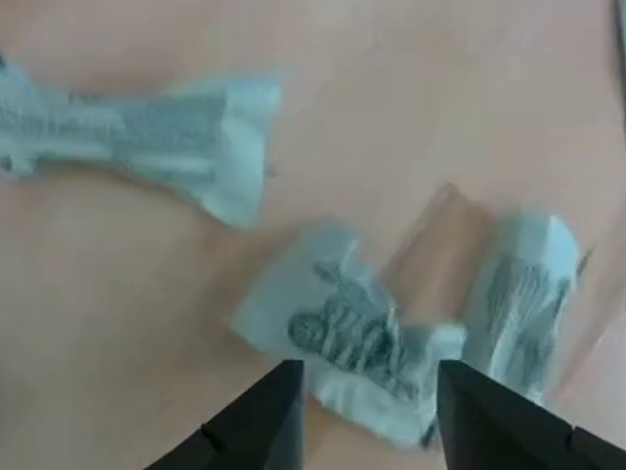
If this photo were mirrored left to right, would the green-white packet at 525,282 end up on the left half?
Yes
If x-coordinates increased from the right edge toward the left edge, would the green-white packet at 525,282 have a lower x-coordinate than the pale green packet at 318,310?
Yes
